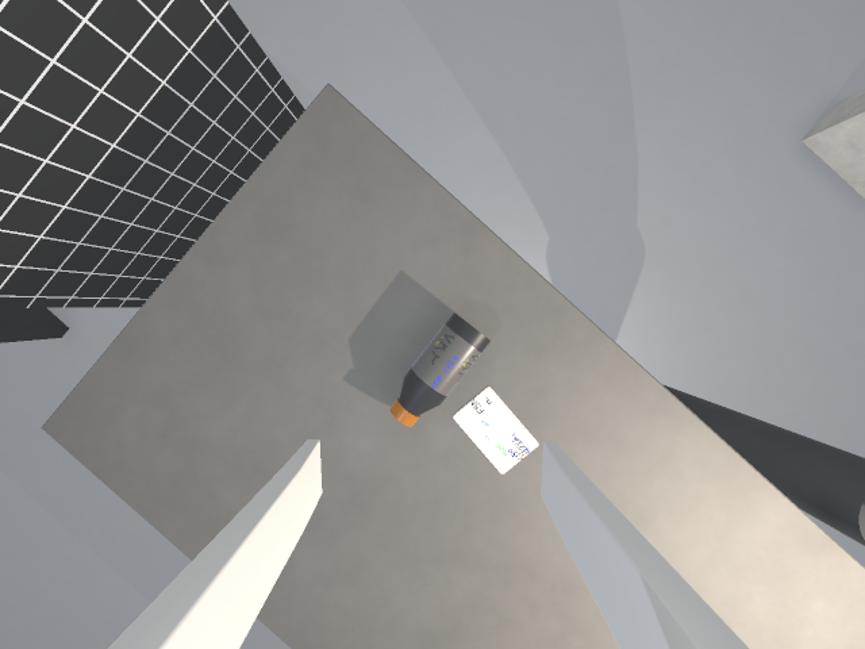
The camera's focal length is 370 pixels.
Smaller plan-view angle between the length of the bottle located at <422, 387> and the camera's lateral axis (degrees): 52
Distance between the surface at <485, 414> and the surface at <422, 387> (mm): 91
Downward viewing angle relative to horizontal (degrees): 86
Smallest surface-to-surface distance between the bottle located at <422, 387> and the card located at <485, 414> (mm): 29
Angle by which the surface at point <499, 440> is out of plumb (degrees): 90
